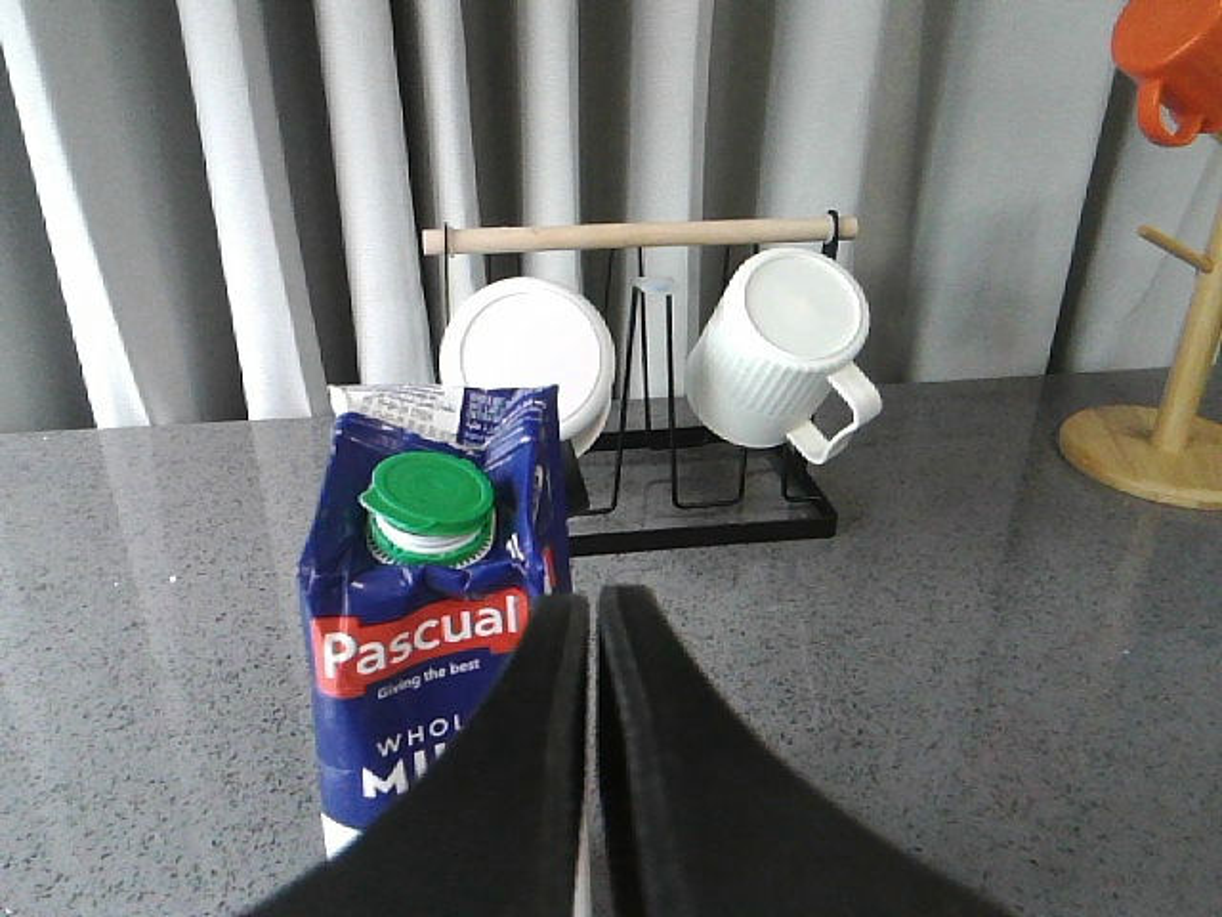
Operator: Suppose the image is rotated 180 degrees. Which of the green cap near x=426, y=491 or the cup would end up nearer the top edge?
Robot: The green cap
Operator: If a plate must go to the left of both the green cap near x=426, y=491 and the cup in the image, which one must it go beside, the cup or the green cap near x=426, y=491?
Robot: The green cap
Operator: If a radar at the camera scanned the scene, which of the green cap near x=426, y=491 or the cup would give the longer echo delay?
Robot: The cup
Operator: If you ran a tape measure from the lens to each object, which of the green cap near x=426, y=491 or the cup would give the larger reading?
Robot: The cup
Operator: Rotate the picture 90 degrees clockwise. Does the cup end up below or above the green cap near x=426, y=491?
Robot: Below
